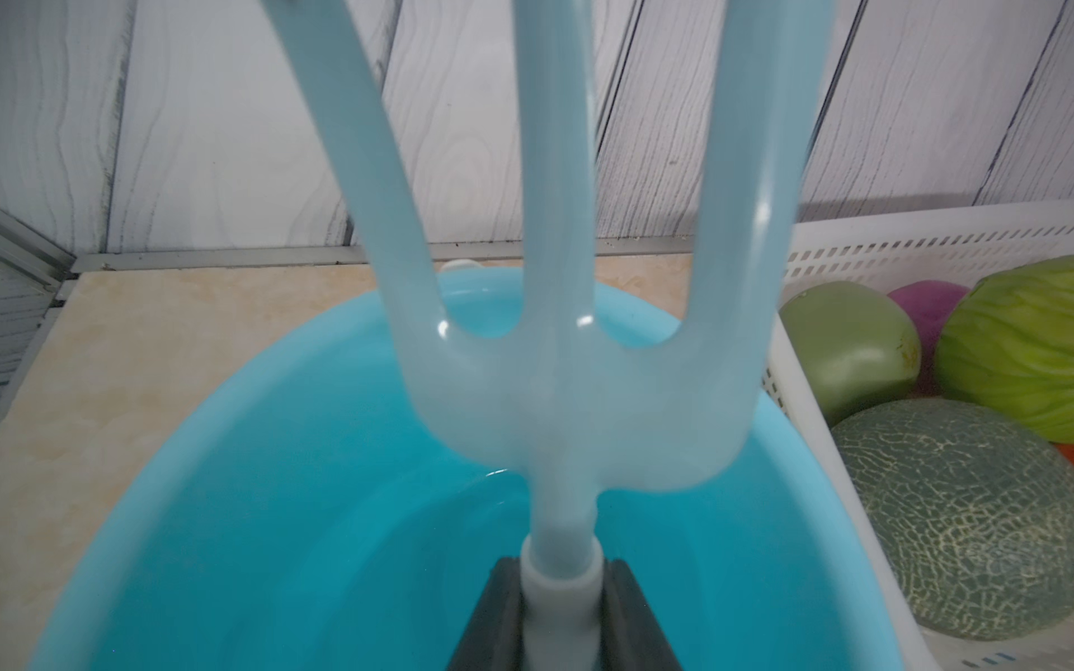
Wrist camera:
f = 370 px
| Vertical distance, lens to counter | 0.294 metres. |
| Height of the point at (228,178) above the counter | 0.062 metres. |
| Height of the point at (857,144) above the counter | 0.085 metres. |
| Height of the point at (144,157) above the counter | 0.081 metres. |
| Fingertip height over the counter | 0.186 metres. |
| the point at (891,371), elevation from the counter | 0.085 metres. |
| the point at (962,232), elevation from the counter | 0.096 metres. |
